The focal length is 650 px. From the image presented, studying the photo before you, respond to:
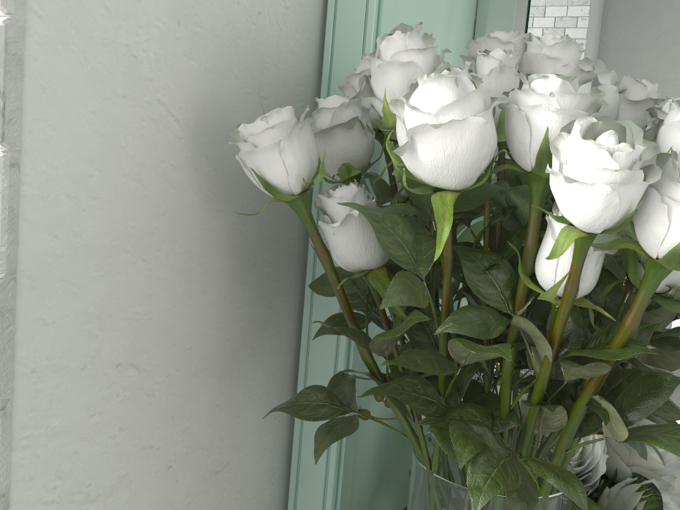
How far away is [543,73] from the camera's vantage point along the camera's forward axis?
0.45 m

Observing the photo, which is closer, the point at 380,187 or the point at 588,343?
the point at 588,343

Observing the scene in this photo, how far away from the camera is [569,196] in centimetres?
33

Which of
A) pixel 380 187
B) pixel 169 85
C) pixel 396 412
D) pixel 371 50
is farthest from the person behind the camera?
pixel 371 50

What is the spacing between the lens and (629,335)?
38cm

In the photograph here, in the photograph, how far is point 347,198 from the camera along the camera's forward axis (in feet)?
1.47

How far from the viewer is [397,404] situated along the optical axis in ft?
1.59

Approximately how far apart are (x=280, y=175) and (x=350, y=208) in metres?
0.05

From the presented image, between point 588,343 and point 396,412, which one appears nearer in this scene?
point 588,343

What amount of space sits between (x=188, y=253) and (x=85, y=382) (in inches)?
4.8

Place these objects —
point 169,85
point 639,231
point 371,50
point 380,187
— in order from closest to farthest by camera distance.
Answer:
point 639,231, point 169,85, point 380,187, point 371,50

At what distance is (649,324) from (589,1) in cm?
68

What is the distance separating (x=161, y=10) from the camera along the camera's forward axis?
43 cm

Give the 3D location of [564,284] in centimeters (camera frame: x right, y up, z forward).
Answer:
(13, -2, 38)

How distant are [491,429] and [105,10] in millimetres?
360

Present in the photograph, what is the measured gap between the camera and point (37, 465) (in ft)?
1.27

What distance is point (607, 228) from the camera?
34 centimetres

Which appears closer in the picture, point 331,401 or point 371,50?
point 331,401

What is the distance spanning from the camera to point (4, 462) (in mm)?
364

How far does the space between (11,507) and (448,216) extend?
0.98ft

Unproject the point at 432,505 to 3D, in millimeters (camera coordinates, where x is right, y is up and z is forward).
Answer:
(71, -192, 504)

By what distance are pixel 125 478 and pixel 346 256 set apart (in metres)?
0.22

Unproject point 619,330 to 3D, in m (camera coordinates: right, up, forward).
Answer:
(0.17, -0.05, 0.39)
